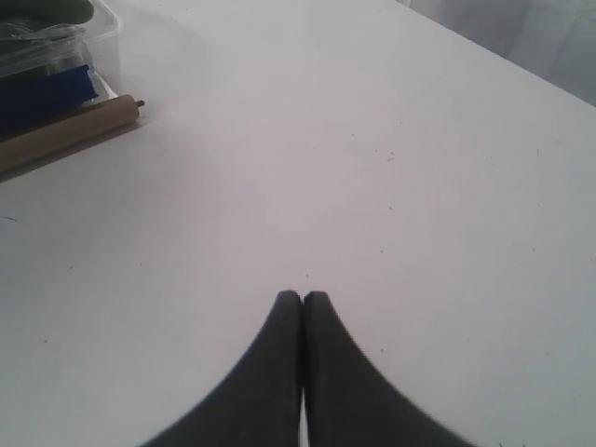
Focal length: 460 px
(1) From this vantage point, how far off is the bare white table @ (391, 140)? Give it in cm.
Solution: 47.9 cm
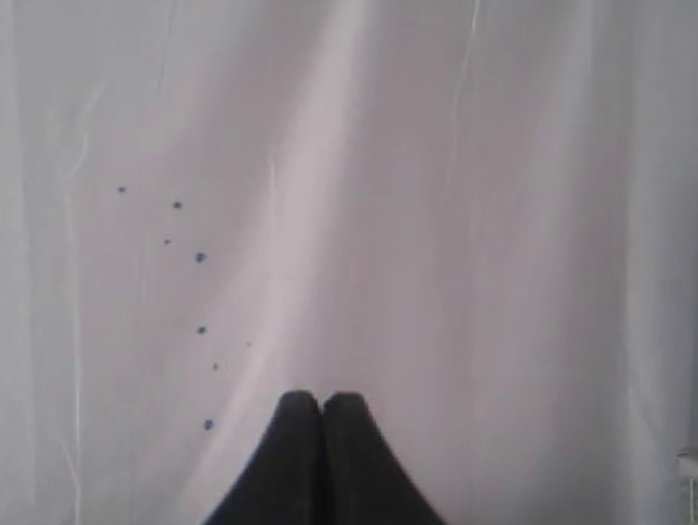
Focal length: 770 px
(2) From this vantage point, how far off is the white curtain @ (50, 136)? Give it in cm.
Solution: 70.7 cm
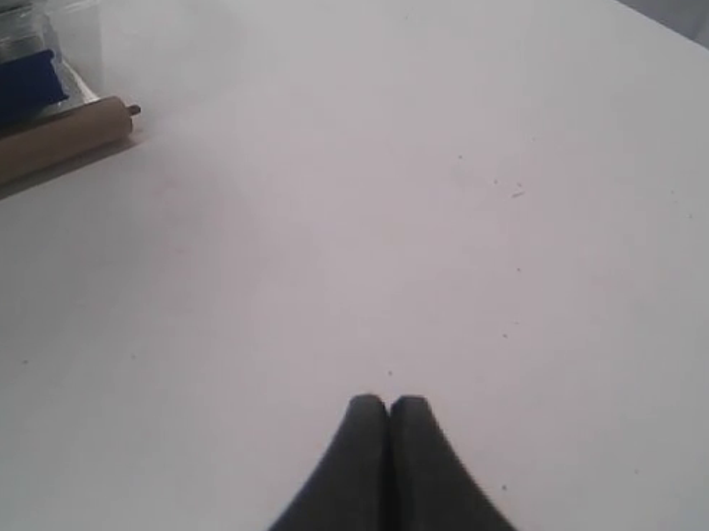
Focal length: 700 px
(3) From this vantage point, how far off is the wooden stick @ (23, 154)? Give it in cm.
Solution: 39.9 cm
